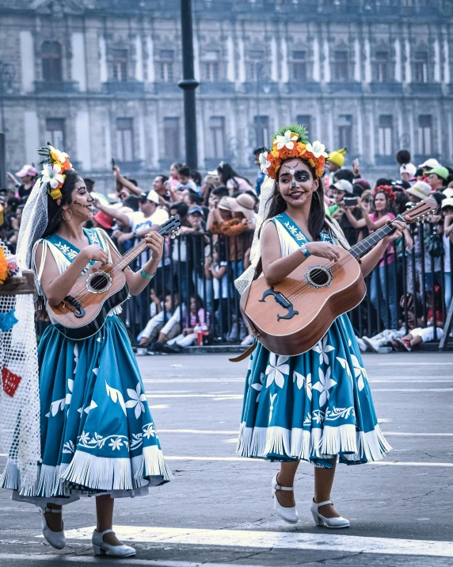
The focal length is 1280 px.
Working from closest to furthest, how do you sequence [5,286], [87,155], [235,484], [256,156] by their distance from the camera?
[5,286]
[235,484]
[256,156]
[87,155]

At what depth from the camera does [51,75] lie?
76250 millimetres

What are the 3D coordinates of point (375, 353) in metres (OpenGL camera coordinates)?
(1.80, -0.84, -15.41)

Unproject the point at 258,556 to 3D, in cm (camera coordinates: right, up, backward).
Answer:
(14, -119, -561)

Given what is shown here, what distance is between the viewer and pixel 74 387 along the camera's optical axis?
6047 millimetres

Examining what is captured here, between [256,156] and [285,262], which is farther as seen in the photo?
[256,156]

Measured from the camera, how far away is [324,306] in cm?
634

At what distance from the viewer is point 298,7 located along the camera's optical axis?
79062 mm

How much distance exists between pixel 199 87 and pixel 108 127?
6.01 metres

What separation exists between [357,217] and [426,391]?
4935 millimetres

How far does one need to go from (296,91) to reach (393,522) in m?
74.2

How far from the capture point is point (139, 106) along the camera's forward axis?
77.0 metres

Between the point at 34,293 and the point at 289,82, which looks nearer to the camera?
the point at 34,293

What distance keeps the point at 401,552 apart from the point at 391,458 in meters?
2.61

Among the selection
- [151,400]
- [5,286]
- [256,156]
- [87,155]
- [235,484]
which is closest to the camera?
[5,286]

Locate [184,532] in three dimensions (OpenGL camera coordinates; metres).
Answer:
(-0.20, -1.20, -6.20)

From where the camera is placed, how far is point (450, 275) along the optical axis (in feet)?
49.1

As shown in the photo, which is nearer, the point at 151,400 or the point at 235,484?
the point at 235,484

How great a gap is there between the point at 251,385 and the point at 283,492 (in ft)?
1.85

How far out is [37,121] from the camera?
7500cm

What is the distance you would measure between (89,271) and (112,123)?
70.8 meters

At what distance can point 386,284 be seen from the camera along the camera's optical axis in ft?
50.5

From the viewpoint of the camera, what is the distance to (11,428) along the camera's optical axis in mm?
5820
